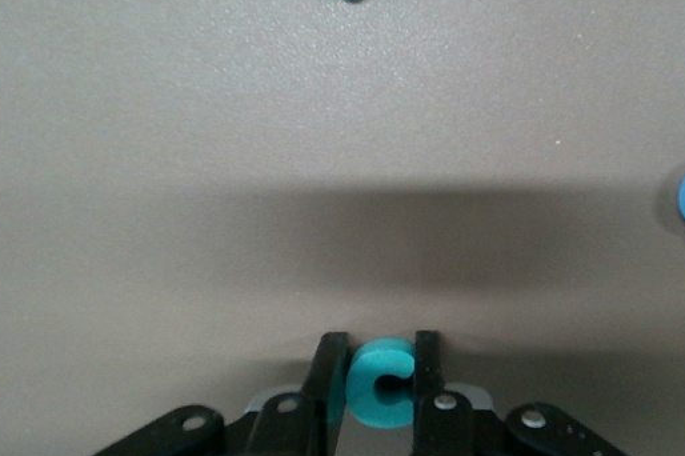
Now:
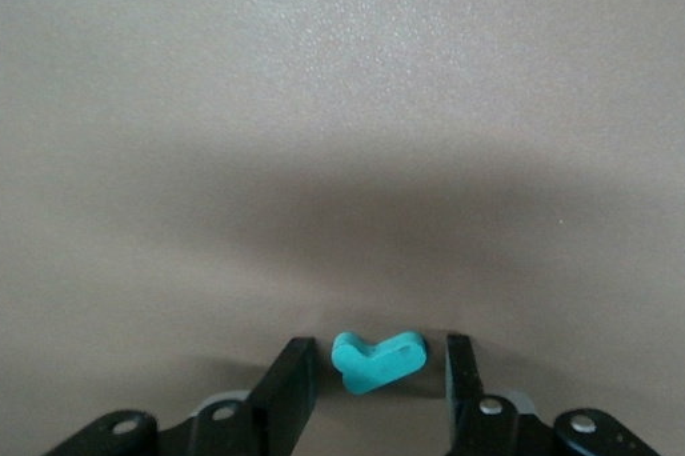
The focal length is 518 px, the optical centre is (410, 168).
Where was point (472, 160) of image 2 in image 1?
out of view
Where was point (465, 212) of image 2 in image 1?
out of view
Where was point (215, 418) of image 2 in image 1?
on the gripper
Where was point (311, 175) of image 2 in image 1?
out of view
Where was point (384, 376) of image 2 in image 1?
out of view
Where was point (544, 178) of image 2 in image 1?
out of view
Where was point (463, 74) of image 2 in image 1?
out of view
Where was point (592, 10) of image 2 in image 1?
out of view
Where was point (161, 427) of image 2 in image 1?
on the gripper
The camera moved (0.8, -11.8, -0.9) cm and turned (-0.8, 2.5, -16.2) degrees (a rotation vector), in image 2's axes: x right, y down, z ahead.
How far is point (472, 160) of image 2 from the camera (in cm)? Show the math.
Same point in image 1: out of view, so can't triangulate
Estimated depth ≈ 14.9 cm
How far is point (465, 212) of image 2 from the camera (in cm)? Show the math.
Same point in image 1: out of view, so can't triangulate
Estimated depth ≈ 15.1 cm
